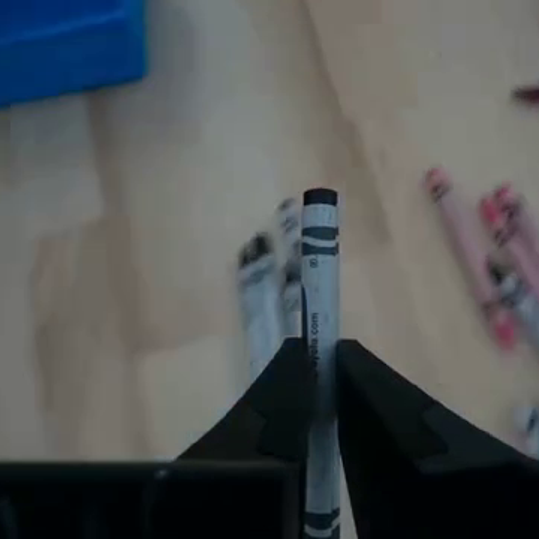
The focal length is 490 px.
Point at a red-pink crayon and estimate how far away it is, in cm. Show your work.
Location: (472, 253)
Edge pixels: (434, 168), (513, 348)
Span in pixels = sqrt((513 - 434)^2 + (348 - 168)^2) = 197 px
Physical span: about 9.2 cm
Depth = focal length * physical span / span in pixels = 490 * 9.2 / 197 = 22.9 cm
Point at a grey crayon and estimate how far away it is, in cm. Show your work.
Location: (259, 286)
Edge pixels: (242, 309), (279, 304)
Span in pixels = sqrt((279 - 242)^2 + (309 - 304)^2) = 37 px
Physical span: about 1.8 cm
Depth = focal length * physical span / span in pixels = 490 * 1.8 / 37 = 23.8 cm
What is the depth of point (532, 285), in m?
0.216
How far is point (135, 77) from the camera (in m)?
0.273
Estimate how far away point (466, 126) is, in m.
0.247
